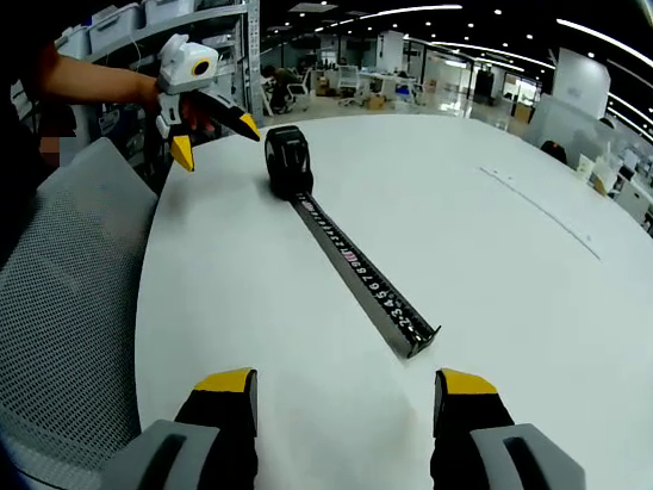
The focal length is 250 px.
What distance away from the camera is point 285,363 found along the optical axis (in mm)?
157

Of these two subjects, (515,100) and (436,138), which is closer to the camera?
(436,138)

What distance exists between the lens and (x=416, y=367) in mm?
151

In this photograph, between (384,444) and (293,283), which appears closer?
(384,444)

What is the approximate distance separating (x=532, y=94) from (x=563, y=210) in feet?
17.708

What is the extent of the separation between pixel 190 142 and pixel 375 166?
0.283 meters

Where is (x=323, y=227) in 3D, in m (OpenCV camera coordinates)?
(-0.003, -0.018, 0.256)

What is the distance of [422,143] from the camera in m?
0.502

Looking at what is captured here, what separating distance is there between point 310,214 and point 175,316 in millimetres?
172

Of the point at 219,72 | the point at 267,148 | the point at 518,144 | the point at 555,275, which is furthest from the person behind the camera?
the point at 219,72

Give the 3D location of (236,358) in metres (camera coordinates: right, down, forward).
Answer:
(-0.065, 0.080, 0.159)

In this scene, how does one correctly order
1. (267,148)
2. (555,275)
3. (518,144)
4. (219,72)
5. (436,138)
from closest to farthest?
(555,275)
(267,148)
(436,138)
(518,144)
(219,72)

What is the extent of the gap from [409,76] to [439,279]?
5284 mm

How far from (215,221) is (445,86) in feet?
18.551

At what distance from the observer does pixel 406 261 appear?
0.751ft

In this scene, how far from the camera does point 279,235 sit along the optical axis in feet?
0.854

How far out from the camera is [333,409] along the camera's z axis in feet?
0.435

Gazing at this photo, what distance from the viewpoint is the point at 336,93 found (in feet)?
13.612

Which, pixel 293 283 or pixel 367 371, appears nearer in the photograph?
pixel 367 371

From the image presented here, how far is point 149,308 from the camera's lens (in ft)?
0.612

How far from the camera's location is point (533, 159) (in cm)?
53.9

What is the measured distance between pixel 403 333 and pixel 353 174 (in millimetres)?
268

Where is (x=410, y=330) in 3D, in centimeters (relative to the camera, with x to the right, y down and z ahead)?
(5.6, 5.9, 15.8)
